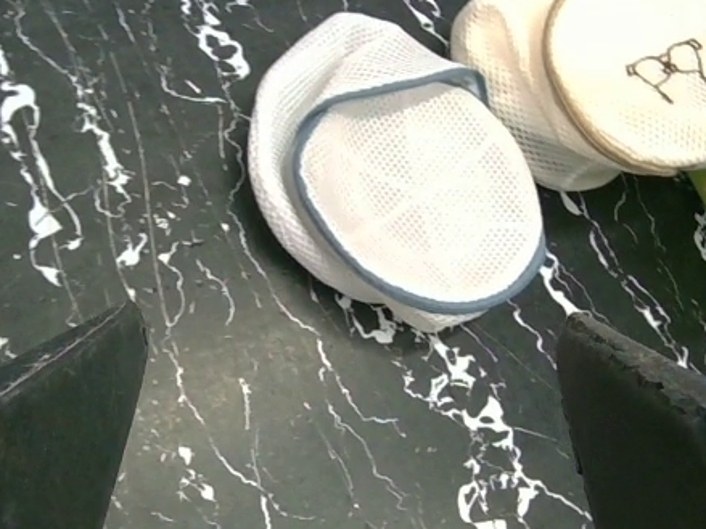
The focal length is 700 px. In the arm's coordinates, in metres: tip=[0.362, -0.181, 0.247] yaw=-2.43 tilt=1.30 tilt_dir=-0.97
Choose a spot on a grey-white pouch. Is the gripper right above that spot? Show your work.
Grey-white pouch: pixel (410, 179)
Spot straight below the gripper: (178, 449)
Gap right in the image ≈ 0.117 m
Gap up in the image ≈ 0.160 m
Image right, in the arm's axes = (cos(yaw), sin(yaw)) = (cos(-2.43), sin(-2.43)) = (-0.757, -0.653)
Image up, in the arm's axes = (-sin(yaw), cos(yaw)) = (0.653, -0.757)
Move = gap right * image right + gap up * image up = 0.117 * (-0.757, -0.653) + 0.160 * (0.653, -0.757) = (0.016, -0.198) m
Goal = tip + move = (0.362, -0.181) + (0.016, -0.198) = (0.378, -0.379) m
Length of the move = sqrt(0.016^2 + (-0.198)^2) = 0.199 m
Lined up (within 0.02 m)? 0.199 >= 0.02, so no
